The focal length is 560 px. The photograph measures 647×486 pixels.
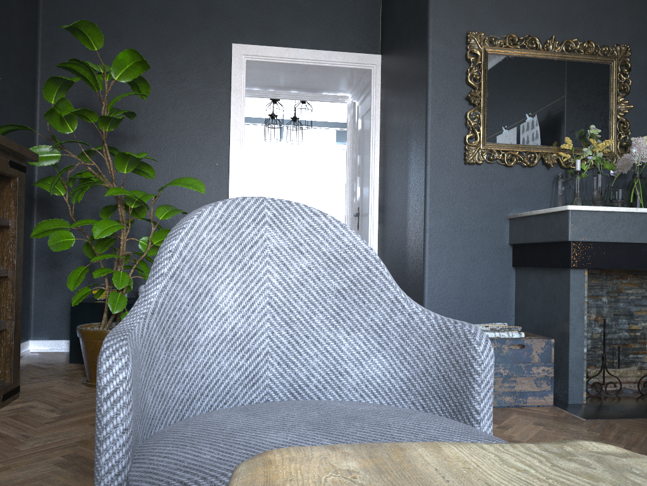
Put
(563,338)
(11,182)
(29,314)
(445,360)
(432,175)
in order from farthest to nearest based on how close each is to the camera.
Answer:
(29,314) → (432,175) → (563,338) → (11,182) → (445,360)

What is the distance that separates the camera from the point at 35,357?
3.70 meters

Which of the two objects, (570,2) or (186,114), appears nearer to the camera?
(570,2)

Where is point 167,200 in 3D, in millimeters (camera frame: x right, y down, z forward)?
(-1142, -374, 4109)

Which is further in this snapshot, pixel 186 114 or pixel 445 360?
pixel 186 114

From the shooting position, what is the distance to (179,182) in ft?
9.51

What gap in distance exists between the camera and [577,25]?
11.1ft

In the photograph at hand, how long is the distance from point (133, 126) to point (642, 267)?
339cm

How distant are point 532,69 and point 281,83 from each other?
232 centimetres

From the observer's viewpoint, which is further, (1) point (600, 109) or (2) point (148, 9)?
(2) point (148, 9)

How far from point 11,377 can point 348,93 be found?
3.72m

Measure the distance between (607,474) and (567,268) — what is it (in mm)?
2628

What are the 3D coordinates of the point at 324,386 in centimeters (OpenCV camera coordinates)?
(0, 27, 112)

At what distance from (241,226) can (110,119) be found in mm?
2175

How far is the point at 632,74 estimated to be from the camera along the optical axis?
3.43 meters

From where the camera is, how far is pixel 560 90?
3336 millimetres

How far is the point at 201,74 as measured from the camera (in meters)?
4.16

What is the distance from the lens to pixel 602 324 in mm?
3335

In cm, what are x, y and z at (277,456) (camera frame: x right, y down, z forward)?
(-3, 14, 39)

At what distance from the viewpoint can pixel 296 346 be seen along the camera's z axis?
44.2 inches

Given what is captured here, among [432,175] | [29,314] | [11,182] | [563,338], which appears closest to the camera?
[11,182]

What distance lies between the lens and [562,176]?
3284 mm

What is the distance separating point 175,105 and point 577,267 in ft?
9.67
